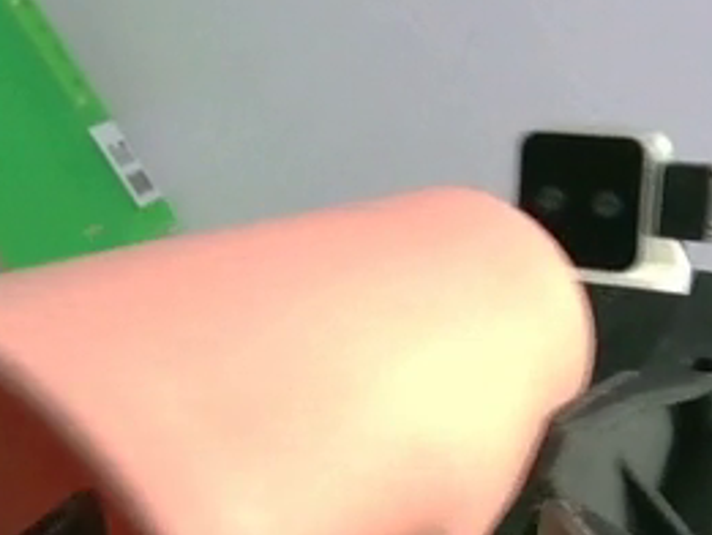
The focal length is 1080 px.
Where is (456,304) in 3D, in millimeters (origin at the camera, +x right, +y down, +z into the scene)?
(16, 6, 167)

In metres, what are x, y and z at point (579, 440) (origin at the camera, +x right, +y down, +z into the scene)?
(0.041, 0.032, 0.194)

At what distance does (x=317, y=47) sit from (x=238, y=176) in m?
0.116

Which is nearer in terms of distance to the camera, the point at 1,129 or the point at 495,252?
the point at 495,252

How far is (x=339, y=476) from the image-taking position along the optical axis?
0.123 meters

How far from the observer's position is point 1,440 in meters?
0.150

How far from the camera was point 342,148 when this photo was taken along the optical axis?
832 millimetres

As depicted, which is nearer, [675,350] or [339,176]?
[675,350]

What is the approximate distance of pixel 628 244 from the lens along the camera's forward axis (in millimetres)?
323

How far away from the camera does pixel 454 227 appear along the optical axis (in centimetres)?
19.1

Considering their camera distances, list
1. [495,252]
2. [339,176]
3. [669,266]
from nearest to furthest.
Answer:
[495,252] < [669,266] < [339,176]

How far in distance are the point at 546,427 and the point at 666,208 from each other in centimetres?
15.7

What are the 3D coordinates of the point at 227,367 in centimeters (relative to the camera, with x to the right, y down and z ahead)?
(-1.4, 1.1, 12.1)

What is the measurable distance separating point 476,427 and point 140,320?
5.7 centimetres

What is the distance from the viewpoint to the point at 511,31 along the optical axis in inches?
31.12

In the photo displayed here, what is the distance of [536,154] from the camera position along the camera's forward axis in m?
0.335

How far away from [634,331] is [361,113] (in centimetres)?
56.7

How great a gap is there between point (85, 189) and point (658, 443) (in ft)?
2.020

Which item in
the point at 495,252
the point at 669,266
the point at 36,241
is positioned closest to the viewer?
the point at 495,252

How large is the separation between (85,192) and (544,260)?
2.064 ft

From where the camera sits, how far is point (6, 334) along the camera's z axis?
108mm

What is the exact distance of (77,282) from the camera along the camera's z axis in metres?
0.125
